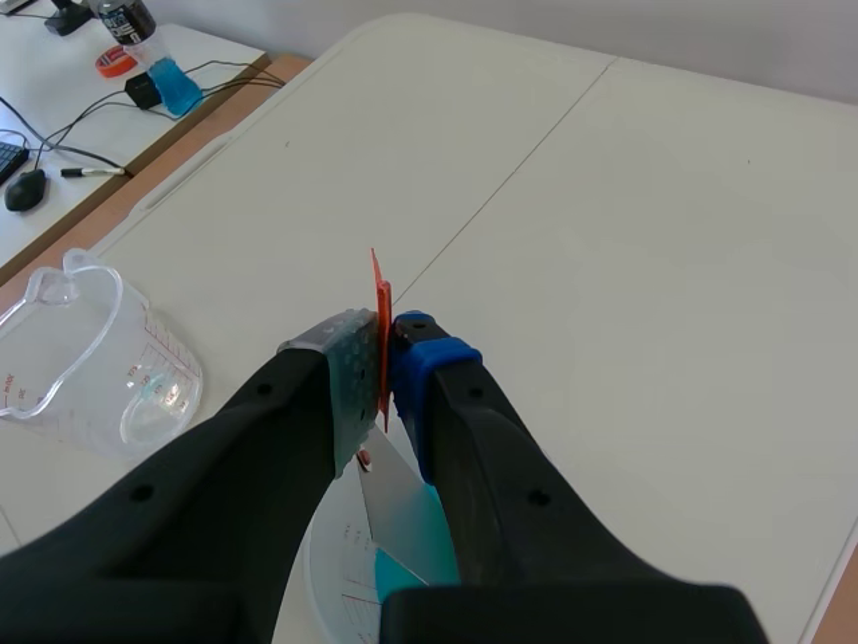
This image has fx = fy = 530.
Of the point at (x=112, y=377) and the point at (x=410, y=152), the point at (x=410, y=152) is lower.
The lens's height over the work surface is twenty-seven centimetres.
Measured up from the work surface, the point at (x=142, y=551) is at twenty-two centimetres.
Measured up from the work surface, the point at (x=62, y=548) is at twenty-two centimetres.
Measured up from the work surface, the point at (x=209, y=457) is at twenty-one centimetres.
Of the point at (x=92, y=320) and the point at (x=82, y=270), the point at (x=92, y=320) is lower.
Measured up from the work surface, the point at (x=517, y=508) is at twenty centimetres.
